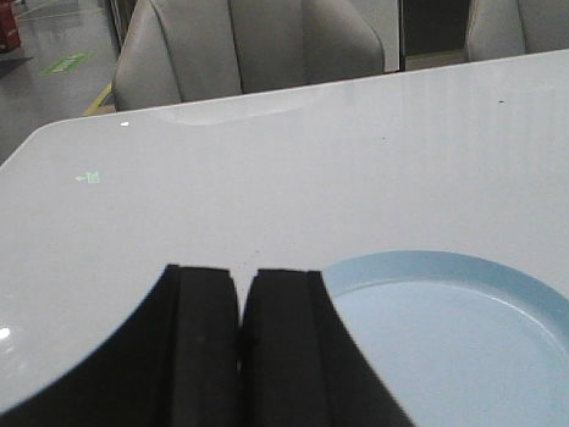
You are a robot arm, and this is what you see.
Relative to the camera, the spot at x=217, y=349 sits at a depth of 9.0 cm.
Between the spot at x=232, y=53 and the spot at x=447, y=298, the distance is 81.9 cm.
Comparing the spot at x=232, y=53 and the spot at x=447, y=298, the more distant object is the spot at x=232, y=53.
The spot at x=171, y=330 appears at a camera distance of 9.3 cm.
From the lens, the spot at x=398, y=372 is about 35.6 cm away.
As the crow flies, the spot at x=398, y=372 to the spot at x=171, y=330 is 28.4 cm.
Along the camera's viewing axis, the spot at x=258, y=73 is 112.3 cm out.
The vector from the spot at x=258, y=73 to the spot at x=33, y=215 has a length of 62.6 cm.
